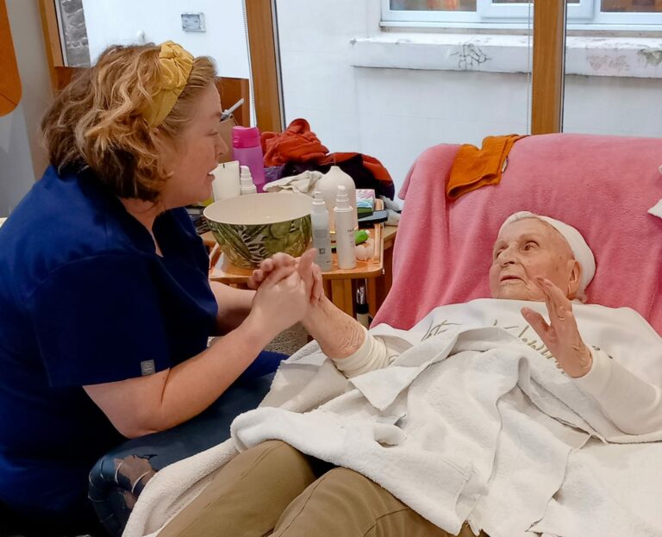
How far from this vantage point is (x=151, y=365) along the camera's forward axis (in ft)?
4.12

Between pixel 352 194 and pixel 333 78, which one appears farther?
pixel 333 78

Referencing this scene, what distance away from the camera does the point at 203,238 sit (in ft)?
7.01

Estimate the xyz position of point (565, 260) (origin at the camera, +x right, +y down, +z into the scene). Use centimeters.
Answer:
(51, -2, 166)

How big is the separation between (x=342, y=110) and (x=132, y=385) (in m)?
2.39

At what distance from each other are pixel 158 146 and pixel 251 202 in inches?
25.0

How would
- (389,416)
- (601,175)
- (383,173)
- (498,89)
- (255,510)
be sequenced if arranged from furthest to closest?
(498,89) > (383,173) > (601,175) > (389,416) > (255,510)

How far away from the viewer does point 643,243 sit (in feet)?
5.45

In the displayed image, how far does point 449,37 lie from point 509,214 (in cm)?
147

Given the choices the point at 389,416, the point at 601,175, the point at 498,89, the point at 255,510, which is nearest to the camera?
the point at 255,510

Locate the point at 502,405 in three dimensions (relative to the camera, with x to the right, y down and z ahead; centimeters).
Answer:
(32, 25, 140)

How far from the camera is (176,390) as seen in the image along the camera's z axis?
1310 mm

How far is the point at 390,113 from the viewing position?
3342 mm

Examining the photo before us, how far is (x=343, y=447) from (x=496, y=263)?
2.25 feet

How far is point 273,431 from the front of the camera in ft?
4.09

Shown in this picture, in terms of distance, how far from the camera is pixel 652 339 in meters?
1.52

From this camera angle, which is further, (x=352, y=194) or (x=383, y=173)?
(x=383, y=173)

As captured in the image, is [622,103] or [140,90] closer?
[140,90]

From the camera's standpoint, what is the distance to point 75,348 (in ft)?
3.91

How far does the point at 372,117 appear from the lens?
3396 mm

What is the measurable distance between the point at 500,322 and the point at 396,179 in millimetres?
1923

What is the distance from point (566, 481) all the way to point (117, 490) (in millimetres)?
747

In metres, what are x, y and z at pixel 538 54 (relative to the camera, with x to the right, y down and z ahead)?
(0.67, -0.69, 2.48)
